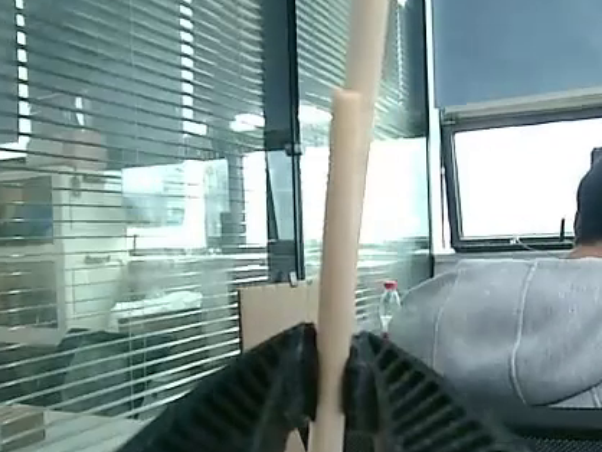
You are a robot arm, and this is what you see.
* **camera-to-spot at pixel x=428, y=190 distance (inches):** 96.8
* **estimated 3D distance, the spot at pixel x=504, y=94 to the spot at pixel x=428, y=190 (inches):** 18.1
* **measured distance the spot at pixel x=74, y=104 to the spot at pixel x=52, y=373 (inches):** 16.9
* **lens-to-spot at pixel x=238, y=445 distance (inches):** 3.8
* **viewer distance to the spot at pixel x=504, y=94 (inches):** 94.4
